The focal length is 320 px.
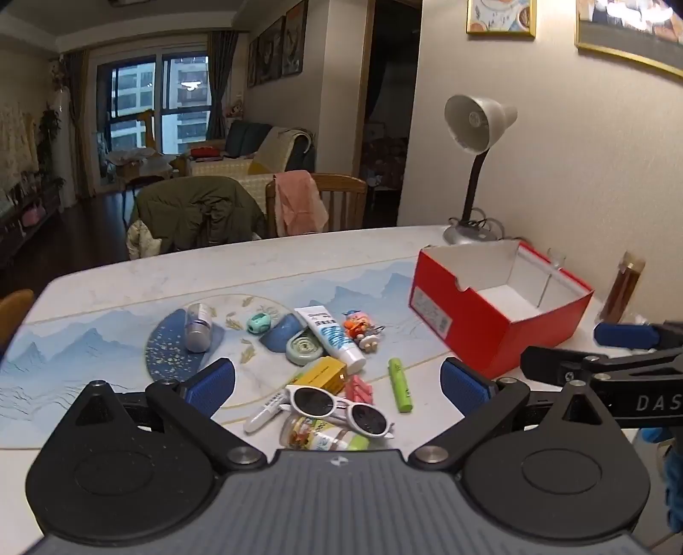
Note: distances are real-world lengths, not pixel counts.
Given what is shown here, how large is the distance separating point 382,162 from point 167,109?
3.227m

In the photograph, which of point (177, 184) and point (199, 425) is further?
point (177, 184)

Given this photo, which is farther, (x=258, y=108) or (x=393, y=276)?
(x=258, y=108)

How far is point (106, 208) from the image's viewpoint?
3.086 m

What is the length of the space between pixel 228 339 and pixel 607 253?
0.934m

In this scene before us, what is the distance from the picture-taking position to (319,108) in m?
1.999

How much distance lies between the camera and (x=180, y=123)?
388.3 centimetres

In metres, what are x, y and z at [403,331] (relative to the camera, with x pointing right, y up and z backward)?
(0.103, -0.074, -0.495)

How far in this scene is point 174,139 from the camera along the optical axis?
3.967 m

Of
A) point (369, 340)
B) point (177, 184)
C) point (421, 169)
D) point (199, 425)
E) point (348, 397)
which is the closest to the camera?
point (199, 425)

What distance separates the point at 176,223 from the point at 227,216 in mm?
224

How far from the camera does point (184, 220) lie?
1216 millimetres

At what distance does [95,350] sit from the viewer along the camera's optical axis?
378 mm

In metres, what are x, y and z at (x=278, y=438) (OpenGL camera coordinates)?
(-0.060, -0.155, -0.292)

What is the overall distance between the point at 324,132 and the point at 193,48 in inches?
130.52

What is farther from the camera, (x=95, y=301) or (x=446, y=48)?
(x=446, y=48)

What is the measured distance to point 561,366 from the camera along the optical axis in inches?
5.01

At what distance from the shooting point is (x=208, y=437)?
0.065 metres

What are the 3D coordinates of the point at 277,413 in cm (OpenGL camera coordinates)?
(-7.0, -14.8, -34.4)

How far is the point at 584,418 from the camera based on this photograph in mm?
67

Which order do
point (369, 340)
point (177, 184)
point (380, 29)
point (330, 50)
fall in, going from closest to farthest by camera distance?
point (369, 340) → point (177, 184) → point (330, 50) → point (380, 29)

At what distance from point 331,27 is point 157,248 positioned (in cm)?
183.6

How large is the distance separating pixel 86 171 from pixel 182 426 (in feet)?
16.388
